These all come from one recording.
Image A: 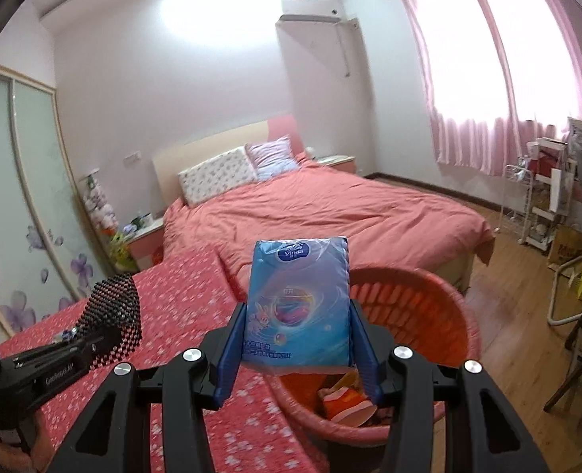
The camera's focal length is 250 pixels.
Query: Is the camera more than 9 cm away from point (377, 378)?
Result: No
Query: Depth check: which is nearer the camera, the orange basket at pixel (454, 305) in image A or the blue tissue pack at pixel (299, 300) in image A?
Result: blue tissue pack
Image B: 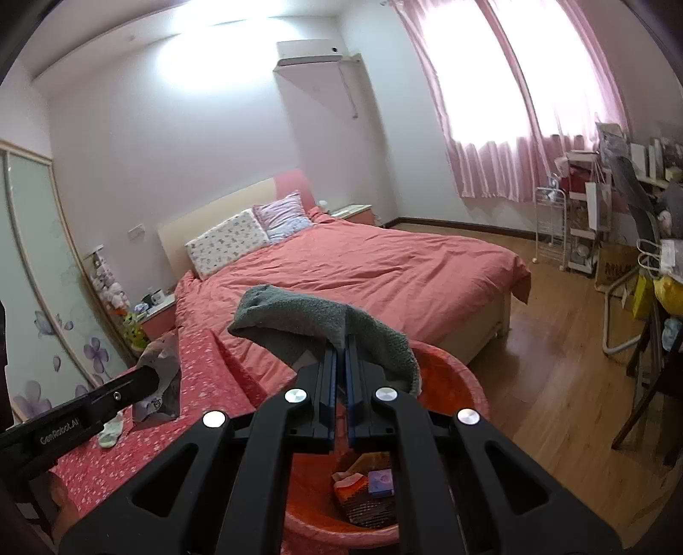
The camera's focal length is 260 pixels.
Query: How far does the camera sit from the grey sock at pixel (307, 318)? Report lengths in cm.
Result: 11.1
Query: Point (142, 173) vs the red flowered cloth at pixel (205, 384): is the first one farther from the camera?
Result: Yes
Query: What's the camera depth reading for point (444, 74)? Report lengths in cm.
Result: 167.5
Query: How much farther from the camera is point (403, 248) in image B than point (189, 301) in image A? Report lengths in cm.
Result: 87.2
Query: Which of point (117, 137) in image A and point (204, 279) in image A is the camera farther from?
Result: point (117, 137) in image A
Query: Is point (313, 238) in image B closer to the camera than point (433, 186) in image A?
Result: Yes
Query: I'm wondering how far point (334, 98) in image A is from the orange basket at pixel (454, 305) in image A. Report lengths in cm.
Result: 281.8
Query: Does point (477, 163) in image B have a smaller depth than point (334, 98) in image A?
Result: Yes
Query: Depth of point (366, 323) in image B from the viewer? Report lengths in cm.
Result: 10.7
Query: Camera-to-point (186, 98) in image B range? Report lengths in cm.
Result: 165.6
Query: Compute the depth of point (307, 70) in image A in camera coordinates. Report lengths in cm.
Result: 225.5
